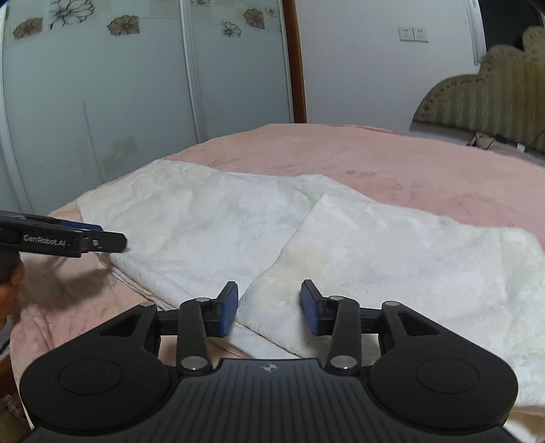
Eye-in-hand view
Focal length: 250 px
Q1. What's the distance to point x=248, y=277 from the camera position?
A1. 0.188 m, roughly.

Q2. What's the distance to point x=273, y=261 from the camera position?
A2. 0.209 m, roughly.

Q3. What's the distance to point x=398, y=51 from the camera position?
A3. 1.077 m, roughly.

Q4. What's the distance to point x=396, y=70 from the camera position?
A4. 1.143 m, roughly.

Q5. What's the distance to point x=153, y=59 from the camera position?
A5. 0.751 m, roughly.

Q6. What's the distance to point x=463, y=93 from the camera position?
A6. 0.936 m, roughly.

